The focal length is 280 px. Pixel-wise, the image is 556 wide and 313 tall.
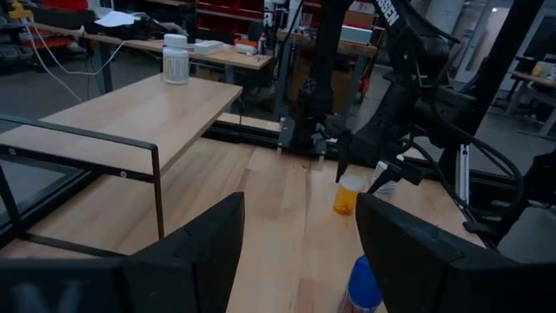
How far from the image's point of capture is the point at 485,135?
3.589 meters

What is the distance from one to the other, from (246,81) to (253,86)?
156mm

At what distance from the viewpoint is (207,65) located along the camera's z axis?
2575 mm

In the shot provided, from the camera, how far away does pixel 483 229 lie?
54.1 centimetres

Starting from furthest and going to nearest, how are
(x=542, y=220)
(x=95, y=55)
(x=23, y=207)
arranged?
(x=95, y=55) → (x=542, y=220) → (x=23, y=207)

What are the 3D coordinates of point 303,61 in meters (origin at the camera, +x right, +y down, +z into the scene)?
(0.226, -0.930, 2.677)

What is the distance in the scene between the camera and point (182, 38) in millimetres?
577

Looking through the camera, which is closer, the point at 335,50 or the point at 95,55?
the point at 335,50

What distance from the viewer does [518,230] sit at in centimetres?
205.0

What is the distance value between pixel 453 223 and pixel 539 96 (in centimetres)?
544.4

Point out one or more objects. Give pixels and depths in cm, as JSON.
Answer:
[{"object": "white bottle", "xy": [175, 59], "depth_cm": 57.6}, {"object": "blue bottle", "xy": [363, 285], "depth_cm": 29.5}, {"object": "orange bottle", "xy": [348, 193], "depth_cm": 50.0}, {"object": "shelf", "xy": [122, 117], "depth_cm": 41.4}, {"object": "counter", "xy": [278, 235], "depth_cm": 45.7}]

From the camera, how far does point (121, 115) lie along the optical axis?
42.0 centimetres

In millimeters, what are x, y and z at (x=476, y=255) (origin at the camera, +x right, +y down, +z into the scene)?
(43, 21, 61)

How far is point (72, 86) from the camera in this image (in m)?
3.142

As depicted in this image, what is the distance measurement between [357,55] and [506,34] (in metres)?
1.836

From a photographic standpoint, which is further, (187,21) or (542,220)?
(187,21)

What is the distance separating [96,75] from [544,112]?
6.088 m

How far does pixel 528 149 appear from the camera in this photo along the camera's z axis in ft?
11.032
